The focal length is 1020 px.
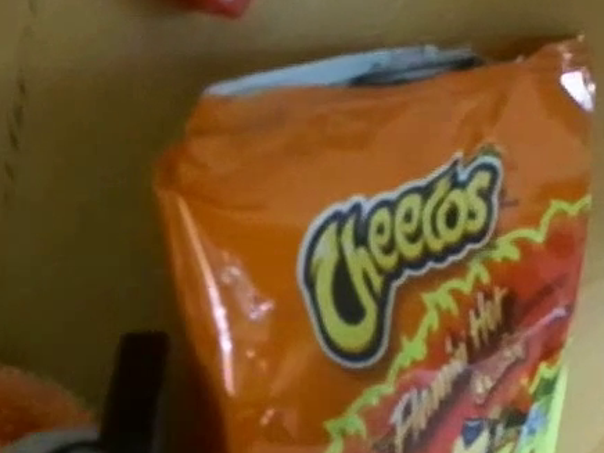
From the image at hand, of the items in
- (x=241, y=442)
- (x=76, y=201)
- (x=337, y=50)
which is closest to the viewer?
(x=241, y=442)

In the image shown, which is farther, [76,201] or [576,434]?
[576,434]

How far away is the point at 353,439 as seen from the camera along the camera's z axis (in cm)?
16.5

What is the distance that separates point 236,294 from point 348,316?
0.03 m

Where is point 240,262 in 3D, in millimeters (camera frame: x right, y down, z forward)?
(-9, 5, 151)

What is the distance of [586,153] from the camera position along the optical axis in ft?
0.73

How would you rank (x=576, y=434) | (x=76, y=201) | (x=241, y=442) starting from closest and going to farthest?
1. (x=241, y=442)
2. (x=76, y=201)
3. (x=576, y=434)

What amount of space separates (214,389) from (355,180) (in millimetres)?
45

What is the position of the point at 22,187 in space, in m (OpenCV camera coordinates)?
(-0.047, -0.006, 0.167)

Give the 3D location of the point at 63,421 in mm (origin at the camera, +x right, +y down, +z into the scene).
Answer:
(-38, 31, 158)

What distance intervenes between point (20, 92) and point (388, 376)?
78 millimetres

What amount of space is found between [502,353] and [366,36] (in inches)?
2.61

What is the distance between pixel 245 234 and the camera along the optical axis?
0.15 meters

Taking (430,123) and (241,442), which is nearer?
(241,442)

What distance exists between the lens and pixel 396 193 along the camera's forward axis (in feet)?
0.59

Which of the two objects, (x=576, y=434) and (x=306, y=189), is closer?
(x=306, y=189)

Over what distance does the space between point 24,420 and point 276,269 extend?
4.7 cm

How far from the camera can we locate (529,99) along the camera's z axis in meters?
0.20

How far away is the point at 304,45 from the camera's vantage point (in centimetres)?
19.0

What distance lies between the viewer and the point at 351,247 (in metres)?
0.17

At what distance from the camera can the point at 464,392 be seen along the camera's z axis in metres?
0.19

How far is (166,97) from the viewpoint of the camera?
0.18 metres
